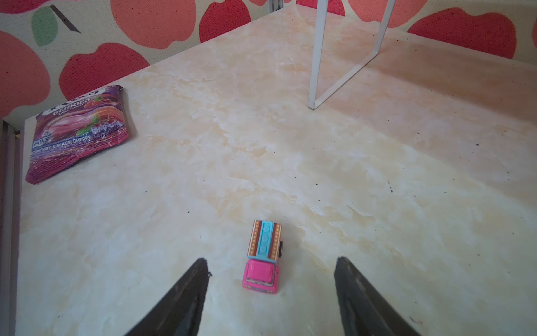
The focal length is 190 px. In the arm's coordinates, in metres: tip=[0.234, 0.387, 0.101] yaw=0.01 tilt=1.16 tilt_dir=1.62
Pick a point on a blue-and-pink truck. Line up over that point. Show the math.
Blue-and-pink truck: pixel (263, 257)
Spot straight below the gripper: (279, 293)
Gap right in the picture ≈ -0.012 m
Gap up in the picture ≈ 0.019 m
Picture right, in the arm's axes = (cos(yaw), sin(yaw)) = (cos(0.01), sin(0.01)) = (1.000, 0.010)
Picture up, in the arm's axes = (-sin(yaw), cos(yaw)) = (-0.010, 1.000)
Move = gap right · picture right + gap up · picture up = -0.012 · (1.000, 0.010) + 0.019 · (-0.010, 1.000) = (-0.012, 0.019) m
Target = tip + move = (0.234, 0.387) + (-0.012, 0.019) = (0.222, 0.406) m
Distance to move = √((-0.012)² + 0.019²) = 0.022 m
Lined up to begin with (within 0.02 m)? 0.022 ≥ 0.02, so no
